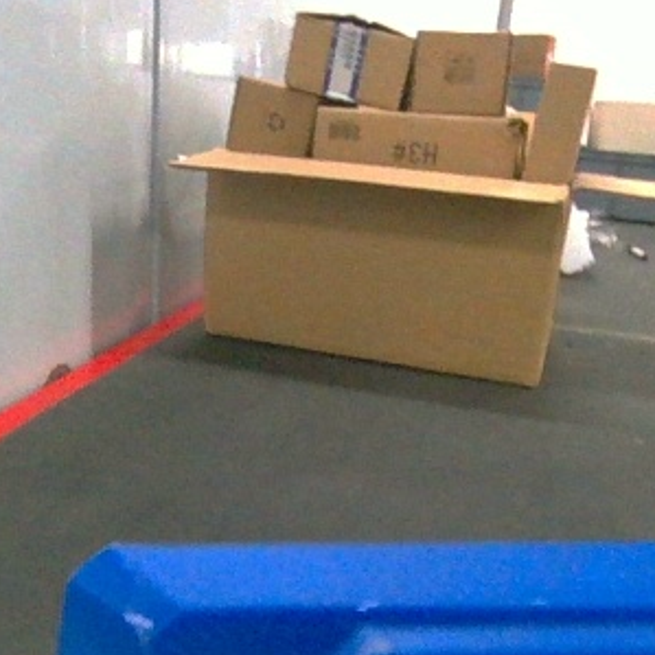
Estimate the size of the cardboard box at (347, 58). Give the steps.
Physical size: about 15.2 cm
Edges: (292, 48), (408, 70)
Size in pixels = sqrt((408 - 292)^2 + (70 - 48)^2) = 118 px
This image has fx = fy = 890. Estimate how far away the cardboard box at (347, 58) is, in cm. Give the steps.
Depth = focal length * physical size / size in pixels = 890 * 15.2 / 118 = 114.6 cm
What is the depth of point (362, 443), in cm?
91.6
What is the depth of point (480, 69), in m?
1.076
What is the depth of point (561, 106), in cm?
101.1
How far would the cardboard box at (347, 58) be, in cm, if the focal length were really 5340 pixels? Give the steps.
Depth = focal length * physical size / size in pixels = 5340 * 15.2 / 118 = 687.9 cm
